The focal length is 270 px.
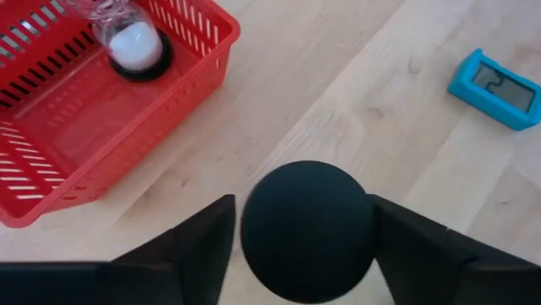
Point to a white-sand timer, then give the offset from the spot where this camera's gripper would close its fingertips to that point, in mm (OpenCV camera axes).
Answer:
[135, 42], offset (-101, -93, 70)

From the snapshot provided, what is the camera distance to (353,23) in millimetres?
223

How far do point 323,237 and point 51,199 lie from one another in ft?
0.410

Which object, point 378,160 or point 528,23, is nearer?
point 378,160

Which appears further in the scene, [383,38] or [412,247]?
[383,38]

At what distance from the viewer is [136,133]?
14.9cm

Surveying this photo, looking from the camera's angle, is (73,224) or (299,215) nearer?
(299,215)

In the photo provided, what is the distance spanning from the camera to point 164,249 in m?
0.063

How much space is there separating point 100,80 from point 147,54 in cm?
4.4

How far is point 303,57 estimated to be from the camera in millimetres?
213

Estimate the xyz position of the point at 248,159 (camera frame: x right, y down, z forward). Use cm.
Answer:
(-1.7, 0.3, 19.1)

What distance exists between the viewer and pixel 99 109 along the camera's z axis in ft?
0.633

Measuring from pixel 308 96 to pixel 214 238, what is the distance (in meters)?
0.150

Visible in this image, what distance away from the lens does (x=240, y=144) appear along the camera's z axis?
0.194 metres

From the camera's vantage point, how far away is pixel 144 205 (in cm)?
18.0

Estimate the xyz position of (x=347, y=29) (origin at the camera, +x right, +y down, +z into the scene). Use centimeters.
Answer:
(6.0, -10.2, 22.1)

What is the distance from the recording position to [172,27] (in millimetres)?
200

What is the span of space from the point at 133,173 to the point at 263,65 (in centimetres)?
12.1
